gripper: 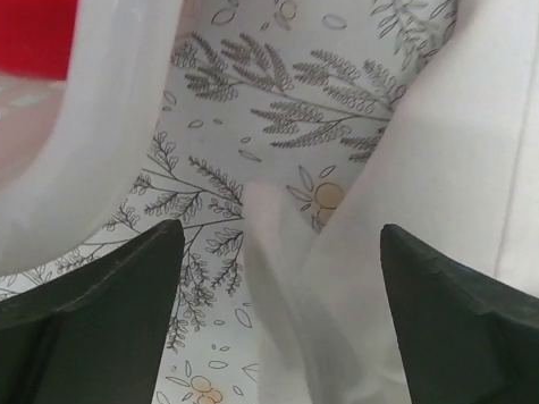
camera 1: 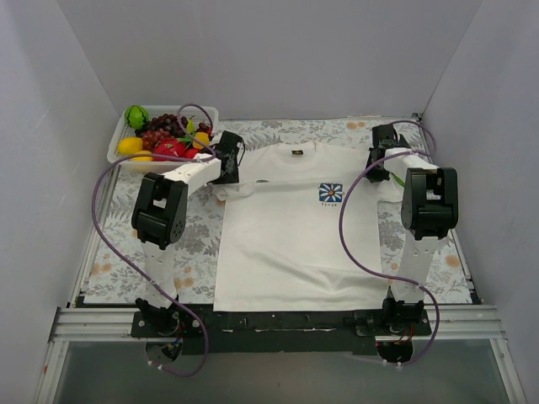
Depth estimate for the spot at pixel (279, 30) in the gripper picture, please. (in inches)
6.0 inches from the camera.
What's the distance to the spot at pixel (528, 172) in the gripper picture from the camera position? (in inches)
5.7 inches from the camera.
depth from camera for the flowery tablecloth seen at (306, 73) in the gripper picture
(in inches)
The depth is 6.1 inches.
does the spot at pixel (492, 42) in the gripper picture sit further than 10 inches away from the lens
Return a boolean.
False
